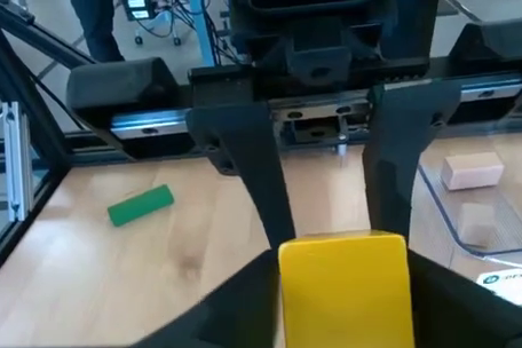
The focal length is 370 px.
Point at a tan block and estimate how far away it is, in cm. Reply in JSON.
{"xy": [471, 171], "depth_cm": 42.3}
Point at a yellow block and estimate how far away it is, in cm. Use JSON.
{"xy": [346, 281], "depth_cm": 8.6}
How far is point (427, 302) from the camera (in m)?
0.085
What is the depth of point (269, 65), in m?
0.132
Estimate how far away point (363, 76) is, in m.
0.141
